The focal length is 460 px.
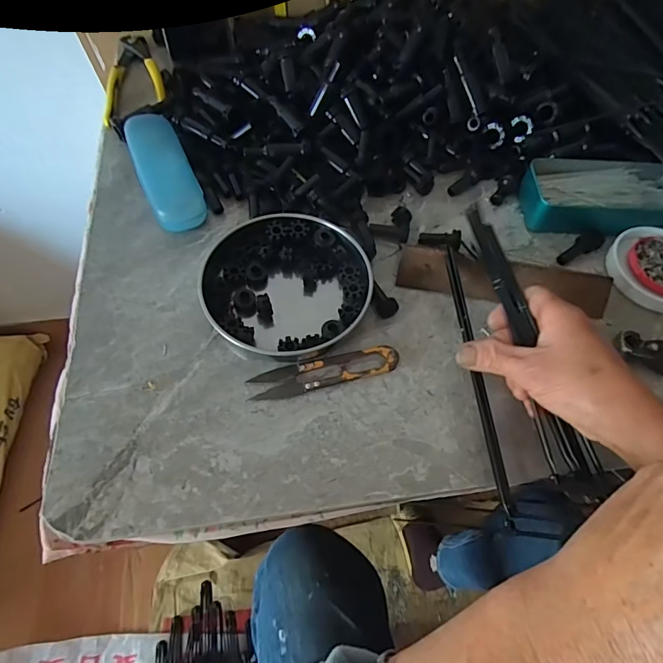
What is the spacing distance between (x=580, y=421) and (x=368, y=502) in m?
0.148

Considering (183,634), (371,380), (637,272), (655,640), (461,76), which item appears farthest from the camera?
(183,634)

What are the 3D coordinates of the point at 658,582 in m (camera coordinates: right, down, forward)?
(0.099, 0.076, 0.140)

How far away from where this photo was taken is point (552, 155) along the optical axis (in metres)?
0.466

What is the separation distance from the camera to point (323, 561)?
51.5 centimetres

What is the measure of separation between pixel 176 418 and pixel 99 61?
0.569m

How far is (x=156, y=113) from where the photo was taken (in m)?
0.495

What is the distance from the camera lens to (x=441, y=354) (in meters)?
0.381

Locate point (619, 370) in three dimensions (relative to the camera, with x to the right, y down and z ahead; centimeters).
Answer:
(17.7, 2.4, 28.3)

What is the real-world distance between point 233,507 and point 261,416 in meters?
0.066

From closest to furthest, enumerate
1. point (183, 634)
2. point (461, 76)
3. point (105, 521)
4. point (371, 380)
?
point (105, 521)
point (371, 380)
point (461, 76)
point (183, 634)

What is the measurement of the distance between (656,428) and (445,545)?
711 millimetres

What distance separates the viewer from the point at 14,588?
944mm

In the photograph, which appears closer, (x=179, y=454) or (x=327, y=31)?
(x=179, y=454)

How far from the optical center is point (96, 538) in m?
0.302

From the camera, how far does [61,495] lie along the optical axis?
1.031 ft

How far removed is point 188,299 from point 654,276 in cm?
42.3

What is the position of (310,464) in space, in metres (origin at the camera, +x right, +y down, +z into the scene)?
(-0.015, 0.095, 0.331)

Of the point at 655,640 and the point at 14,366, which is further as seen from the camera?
the point at 14,366

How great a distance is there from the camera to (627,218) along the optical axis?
0.448 meters

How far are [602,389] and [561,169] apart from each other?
0.279 m

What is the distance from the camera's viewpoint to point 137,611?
0.942 metres

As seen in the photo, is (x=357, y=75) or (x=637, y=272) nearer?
(x=637, y=272)
